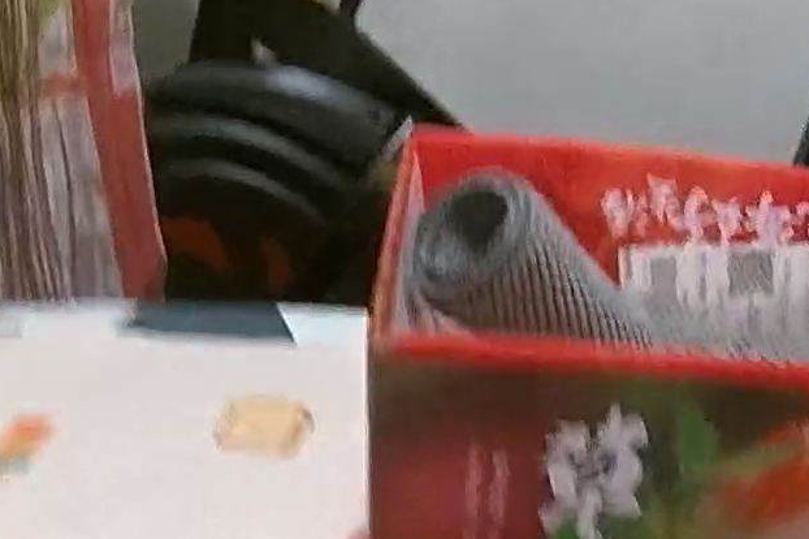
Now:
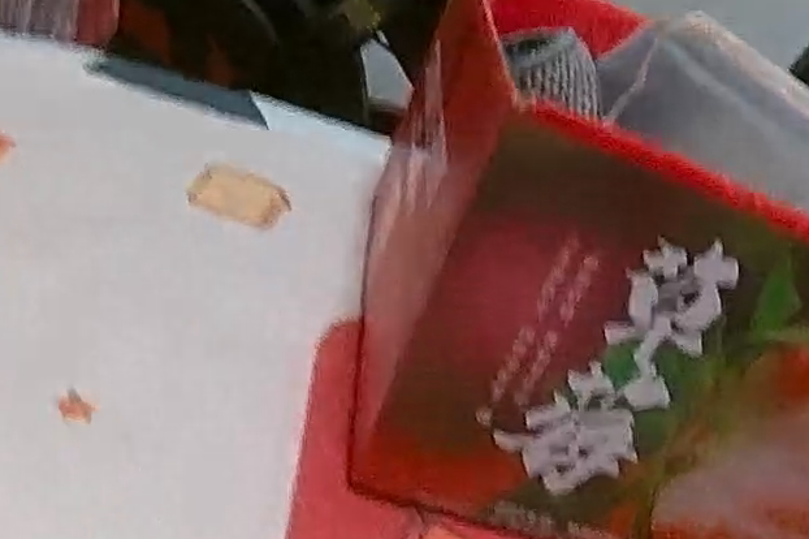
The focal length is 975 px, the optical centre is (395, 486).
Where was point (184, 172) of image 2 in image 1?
[209, 414]
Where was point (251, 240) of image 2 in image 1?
[277, 468]
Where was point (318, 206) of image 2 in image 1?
[339, 415]
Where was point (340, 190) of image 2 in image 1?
[362, 389]
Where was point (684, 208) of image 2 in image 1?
[570, 387]
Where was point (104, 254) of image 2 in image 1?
[139, 520]
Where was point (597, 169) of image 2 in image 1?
[472, 380]
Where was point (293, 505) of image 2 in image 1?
out of view
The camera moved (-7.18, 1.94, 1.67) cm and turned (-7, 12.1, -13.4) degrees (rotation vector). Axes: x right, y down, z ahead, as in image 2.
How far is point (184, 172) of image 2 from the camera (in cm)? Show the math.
Same point in image 1: (209, 414)
Lens distortion: too large to triangulate
Depth by eye: about 41.0 cm
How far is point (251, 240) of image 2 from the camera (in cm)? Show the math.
Same point in image 1: (277, 468)
Lens distortion: small
Corrected for the turn = (277, 468) rotated by (7, -12.1, 13.4) degrees = (81, 291)
Parallax in x = 81 - 251 = -170 px
Pixels from centre = 81 - 395 = -314 px
Depth = (focal length * move right - pixels from centre * move ahead) / parallax = (975 * (-7.18) - (-314) * 1.67) / (-170) = (-7000.5 - (-524.38)) / (-170) = -6476.12 / (-170) = 38.1 cm
